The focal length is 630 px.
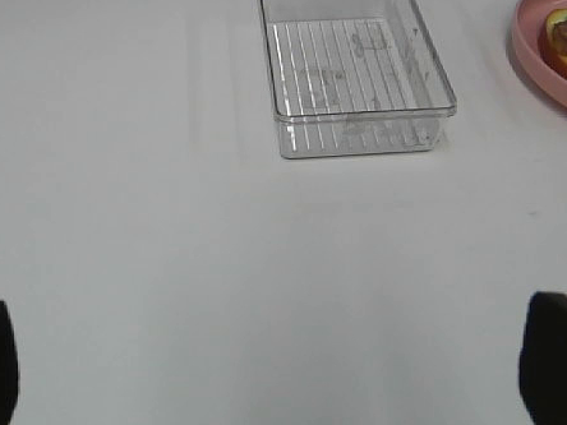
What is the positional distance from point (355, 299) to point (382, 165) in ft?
0.39

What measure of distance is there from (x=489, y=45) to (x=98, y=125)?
0.35 m

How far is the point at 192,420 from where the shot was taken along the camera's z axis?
357 millimetres

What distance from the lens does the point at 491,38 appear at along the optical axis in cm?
57.5

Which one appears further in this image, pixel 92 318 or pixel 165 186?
pixel 165 186

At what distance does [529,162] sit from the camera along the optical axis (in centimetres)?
48.4

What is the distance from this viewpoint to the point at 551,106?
52.1 cm

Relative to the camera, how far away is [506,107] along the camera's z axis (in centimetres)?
51.9

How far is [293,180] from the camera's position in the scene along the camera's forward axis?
1.529 ft

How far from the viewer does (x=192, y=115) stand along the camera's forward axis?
50.4 cm

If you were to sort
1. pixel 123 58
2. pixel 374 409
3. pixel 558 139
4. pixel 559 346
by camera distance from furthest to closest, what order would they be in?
pixel 123 58
pixel 558 139
pixel 374 409
pixel 559 346

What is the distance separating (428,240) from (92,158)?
0.25 m

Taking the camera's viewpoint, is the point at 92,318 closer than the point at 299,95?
Yes

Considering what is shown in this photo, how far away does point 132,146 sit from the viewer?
0.48 metres

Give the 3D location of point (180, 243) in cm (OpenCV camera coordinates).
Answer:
(-7.0, 2.1, 42.9)

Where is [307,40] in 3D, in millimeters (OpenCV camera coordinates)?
(22, -158, 569)

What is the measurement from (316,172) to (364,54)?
0.15 meters

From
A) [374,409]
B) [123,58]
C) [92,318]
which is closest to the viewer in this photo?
[374,409]

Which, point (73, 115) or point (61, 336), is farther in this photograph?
point (73, 115)

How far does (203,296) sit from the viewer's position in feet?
1.33

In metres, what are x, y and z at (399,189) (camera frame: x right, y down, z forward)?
(0.085, -0.017, 0.464)

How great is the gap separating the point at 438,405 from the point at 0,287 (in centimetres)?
27.7

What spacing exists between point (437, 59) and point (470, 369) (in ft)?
0.77
